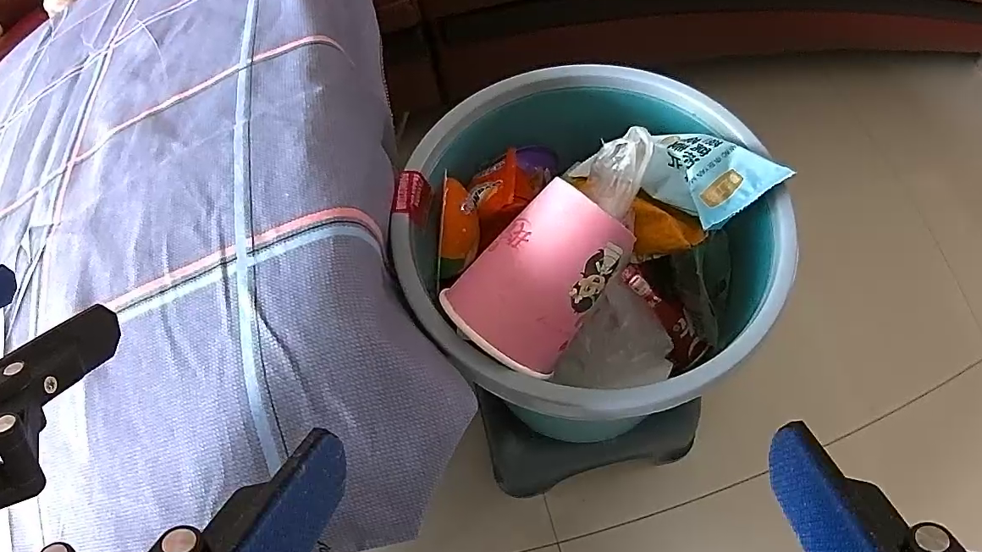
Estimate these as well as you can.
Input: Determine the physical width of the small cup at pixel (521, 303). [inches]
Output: About 2.2 in
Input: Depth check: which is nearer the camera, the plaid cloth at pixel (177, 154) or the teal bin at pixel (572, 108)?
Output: The plaid cloth
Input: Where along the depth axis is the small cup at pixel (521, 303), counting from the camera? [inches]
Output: About 9.5 in
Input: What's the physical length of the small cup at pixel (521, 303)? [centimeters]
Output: About 8.5 cm
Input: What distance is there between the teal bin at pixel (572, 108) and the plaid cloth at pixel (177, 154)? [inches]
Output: About 10.4 in
